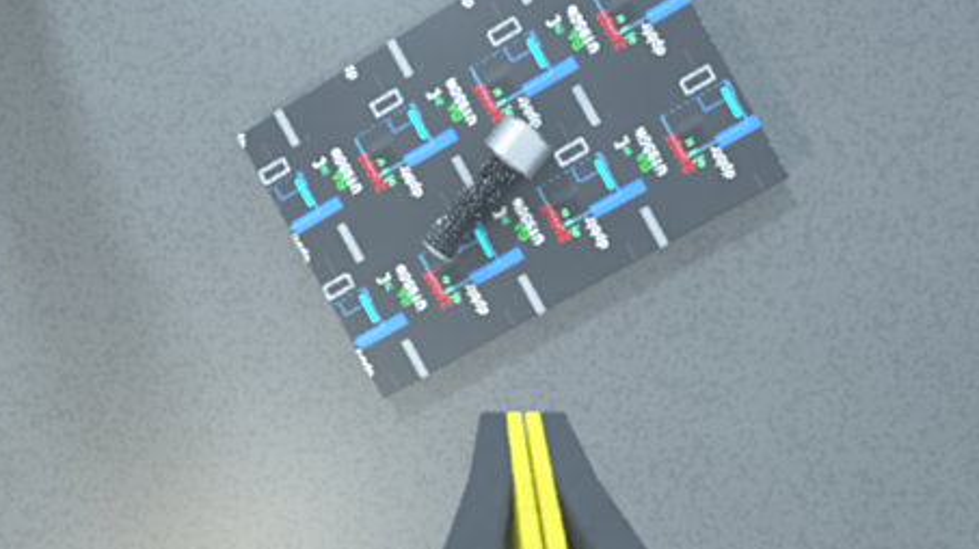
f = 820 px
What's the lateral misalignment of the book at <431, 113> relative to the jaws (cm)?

2.0 cm to the left

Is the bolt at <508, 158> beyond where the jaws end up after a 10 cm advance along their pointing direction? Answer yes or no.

yes

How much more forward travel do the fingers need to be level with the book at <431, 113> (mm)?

256 mm

